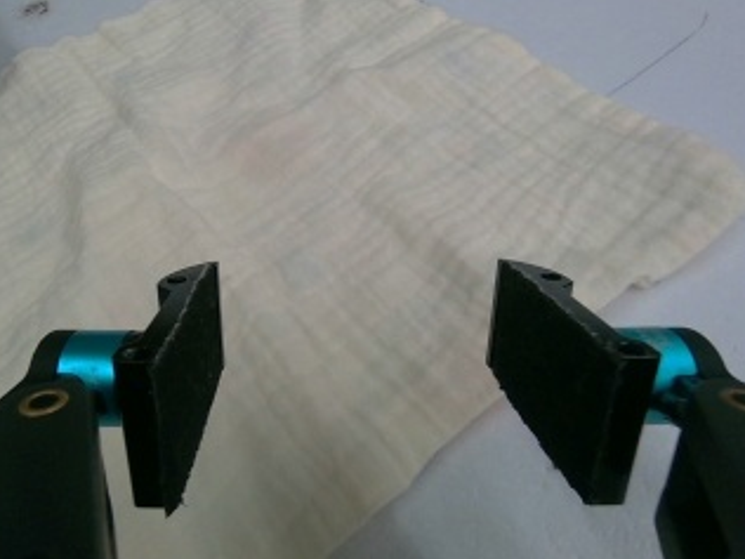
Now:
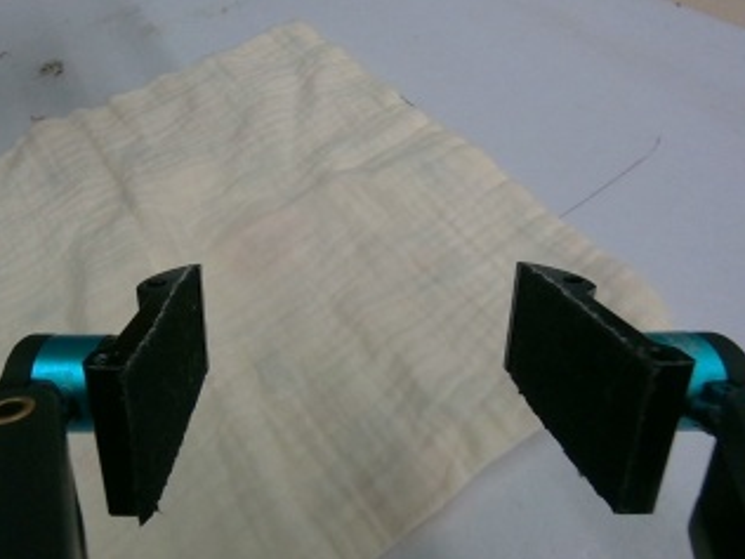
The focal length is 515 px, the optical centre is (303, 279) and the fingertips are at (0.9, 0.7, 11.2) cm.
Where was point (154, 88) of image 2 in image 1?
[147, 13]
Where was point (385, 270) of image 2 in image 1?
[415, 159]
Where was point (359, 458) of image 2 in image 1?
[405, 352]
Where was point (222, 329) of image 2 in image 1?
[237, 230]
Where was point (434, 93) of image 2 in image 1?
out of view
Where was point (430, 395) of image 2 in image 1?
[482, 273]
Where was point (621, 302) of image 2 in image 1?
[688, 166]
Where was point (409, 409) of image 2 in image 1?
[458, 292]
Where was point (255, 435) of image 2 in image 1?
[283, 333]
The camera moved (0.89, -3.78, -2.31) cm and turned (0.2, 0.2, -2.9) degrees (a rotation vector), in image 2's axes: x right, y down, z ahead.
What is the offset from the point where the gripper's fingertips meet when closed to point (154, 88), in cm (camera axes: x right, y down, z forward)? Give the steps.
Match in image 1: (147, 13)
Lens distortion: small
With the camera's turn undone = (147, 13) rotated by (-0.2, -0.2, 2.9) degrees = (159, 7)
Parallax in y = 7 - 88 = -81 px
Pixels from centre = 7 - 279 = -272 px
Depth = (focal length * move down - pixels from centre * move ahead) / parallax = (515 * (-3.78) - (-272) * (-2.31)) / (-81) = (-1946.7 - 628.32) / (-81) = -2575.02 / (-81) = 31.8 cm
Right of the camera: about -9.3 cm
Down from the camera: about -12.0 cm
Offset = (right, down, depth) - fingertips = (-9.3, -12.0, 31.8) - (0.9, 0.7, 11.2) = (-10.2, -12.7, 20.6) cm
Between the fingers? no
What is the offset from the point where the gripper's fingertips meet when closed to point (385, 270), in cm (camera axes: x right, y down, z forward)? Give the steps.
Match in image 1: (415, 159)
Lens distortion: small
With the camera's turn undone = (415, 159) rotated by (-0.2, -0.2, 2.9) degrees = (419, 167)
Parallax in y = 167 - 270 = -103 px
Pixels from centre = 167 - 279 = -112 px
Depth = (focal length * move down - pixels from centre * move ahead) / parallax = (515 * (-3.78) - (-112) * (-2.31)) / (-103) = (-1946.7 - 258.72) / (-103) = -2205.42 / (-103) = 21.4 cm
Right of the camera = (x - centre x) * depth / focal length = (385 - 303) * 21.4 / 515 = 3.4 cm
Down from the camera = (y - centre y) * depth / focal length = (270 - 279) * 21.4 / 515 = -0.4 cm
Offset = (right, down, depth) - fingertips = (3.4, -0.4, 21.4) - (0.9, 0.7, 11.2) = (2.5, -1.1, 10.2) cm
Between the fingers? no
